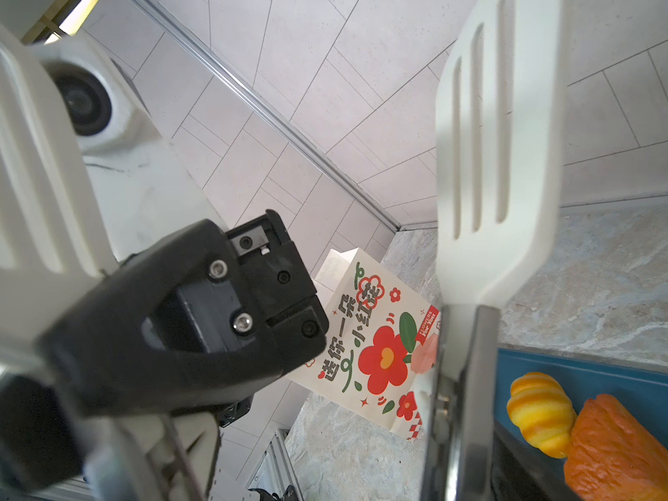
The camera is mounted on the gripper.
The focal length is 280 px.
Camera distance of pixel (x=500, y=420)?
About 378 mm.
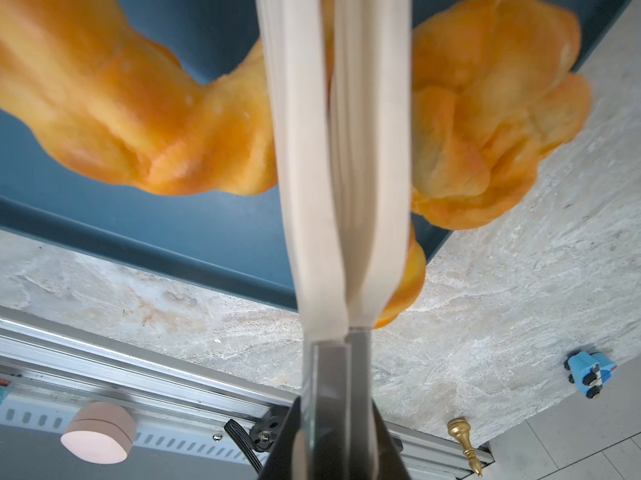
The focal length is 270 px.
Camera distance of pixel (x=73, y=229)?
About 156 mm.
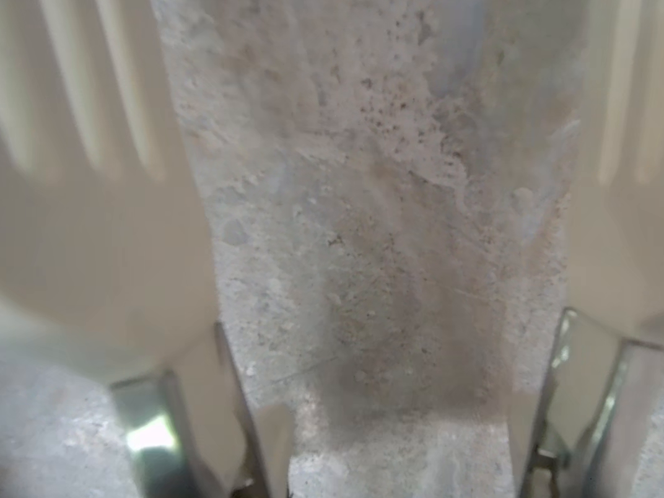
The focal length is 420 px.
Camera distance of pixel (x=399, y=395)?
About 102 mm.
